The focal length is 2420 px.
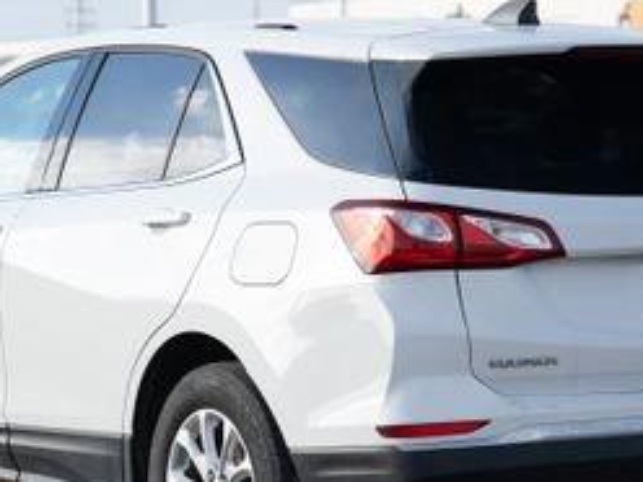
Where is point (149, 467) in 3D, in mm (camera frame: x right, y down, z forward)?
(-539, 709, 7556)

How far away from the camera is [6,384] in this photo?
8.17m

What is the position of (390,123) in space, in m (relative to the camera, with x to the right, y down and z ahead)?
(0.19, -0.33, 6.89)

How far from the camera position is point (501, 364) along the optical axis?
22.1ft

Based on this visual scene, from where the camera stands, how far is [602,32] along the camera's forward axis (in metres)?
7.49

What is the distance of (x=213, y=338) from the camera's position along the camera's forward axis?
7.18 meters

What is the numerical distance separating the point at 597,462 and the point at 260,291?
1077mm

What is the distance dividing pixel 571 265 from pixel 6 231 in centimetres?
223

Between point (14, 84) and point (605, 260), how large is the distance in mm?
2631

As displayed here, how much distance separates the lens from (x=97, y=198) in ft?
25.7

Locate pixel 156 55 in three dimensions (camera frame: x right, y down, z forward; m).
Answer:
(-0.54, -0.60, 7.88)

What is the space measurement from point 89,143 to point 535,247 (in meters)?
1.90

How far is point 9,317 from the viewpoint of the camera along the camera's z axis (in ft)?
26.7

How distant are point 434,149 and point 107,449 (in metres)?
1.61

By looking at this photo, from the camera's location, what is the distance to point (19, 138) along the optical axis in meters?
8.43

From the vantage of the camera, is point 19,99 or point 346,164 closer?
point 346,164

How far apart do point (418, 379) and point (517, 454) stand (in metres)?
0.36

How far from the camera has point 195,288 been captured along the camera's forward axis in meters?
7.23

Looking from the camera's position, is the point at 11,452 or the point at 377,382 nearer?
the point at 377,382

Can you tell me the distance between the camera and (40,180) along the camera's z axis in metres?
8.21

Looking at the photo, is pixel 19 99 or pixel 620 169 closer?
pixel 620 169
